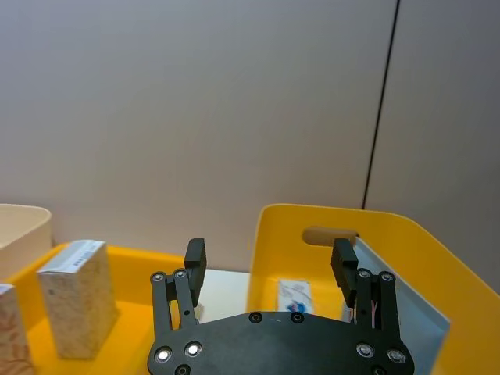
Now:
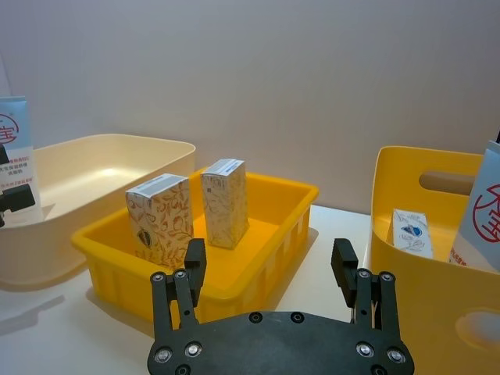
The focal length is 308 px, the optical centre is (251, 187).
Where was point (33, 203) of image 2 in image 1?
out of view
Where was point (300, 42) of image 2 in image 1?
[169, 96]
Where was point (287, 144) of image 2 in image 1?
[164, 206]
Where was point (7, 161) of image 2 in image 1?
out of view
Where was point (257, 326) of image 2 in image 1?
on the gripper
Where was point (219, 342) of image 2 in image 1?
on the gripper
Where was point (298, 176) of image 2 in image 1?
[180, 239]
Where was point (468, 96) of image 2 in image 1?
[337, 155]
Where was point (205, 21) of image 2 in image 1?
[53, 65]
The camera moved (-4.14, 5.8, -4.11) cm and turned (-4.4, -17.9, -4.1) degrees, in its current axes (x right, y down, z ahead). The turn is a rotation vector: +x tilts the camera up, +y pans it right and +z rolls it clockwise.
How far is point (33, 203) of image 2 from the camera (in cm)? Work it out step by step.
Same point in image 1: out of view, so can't triangulate
Estimated depth ≈ 42.5 cm
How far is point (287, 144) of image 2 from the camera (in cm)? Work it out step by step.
Same point in image 1: (164, 206)
Lens distortion: small
Corrected for the turn = (164, 206) rotated by (4.4, 17.9, 4.1) degrees = (262, 179)
Parallax in y = 179 - 144 = 35 px
Pixels from centre = 179 - 187 = -8 px
Depth = (focal length * move down - pixels from centre * move ahead) / parallax = (308 * 5.8 - (-8) * (-4.11)) / 35 = (1786.4 - 32.88) / 35 = 1753.52 / 35 = 50.1 cm
